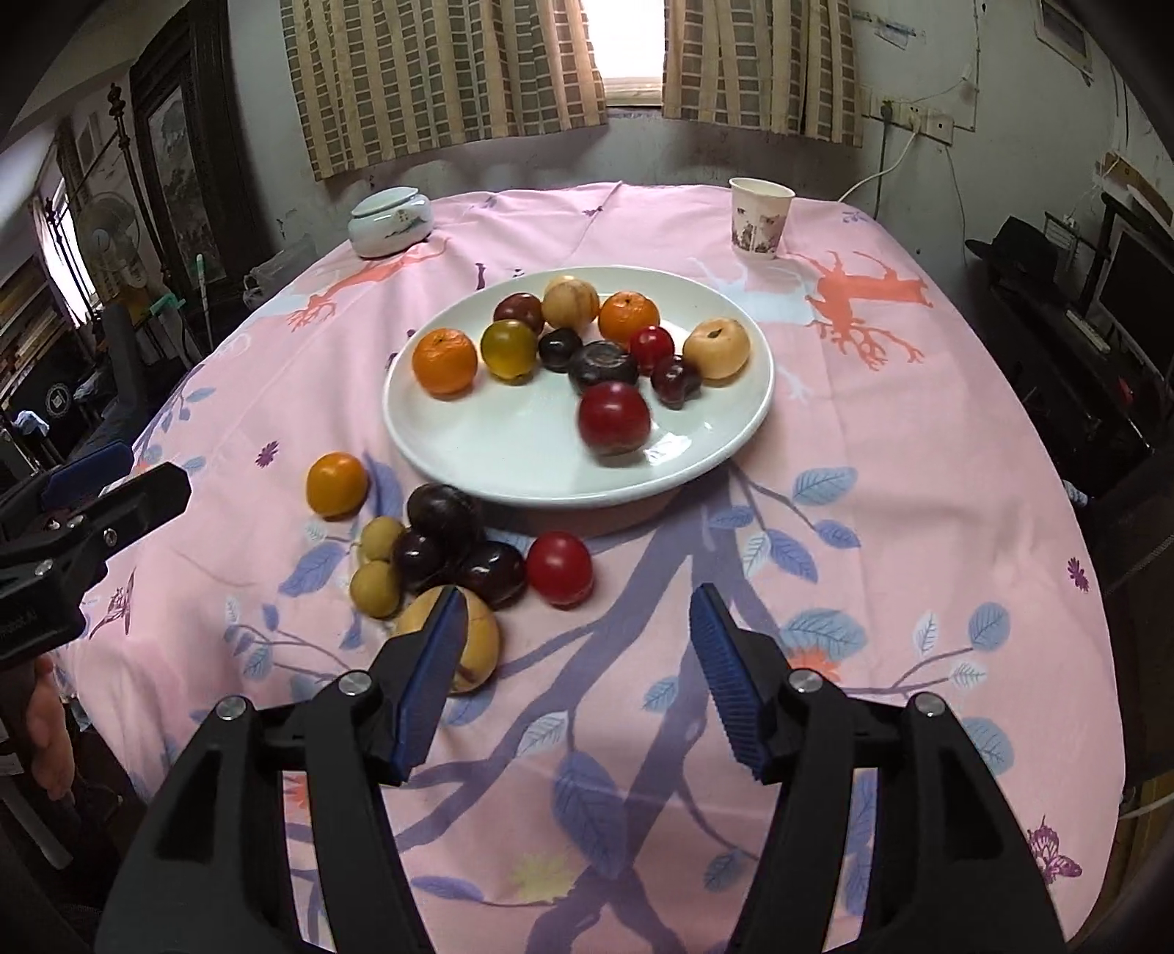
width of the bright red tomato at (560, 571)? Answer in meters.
0.029 m.

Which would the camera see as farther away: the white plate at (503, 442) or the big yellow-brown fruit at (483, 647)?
The white plate.

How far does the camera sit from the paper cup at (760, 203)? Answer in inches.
14.7 in.

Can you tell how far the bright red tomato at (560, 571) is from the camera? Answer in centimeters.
19.2 cm.

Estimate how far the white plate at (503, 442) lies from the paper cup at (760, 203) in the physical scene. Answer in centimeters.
36.2 cm.

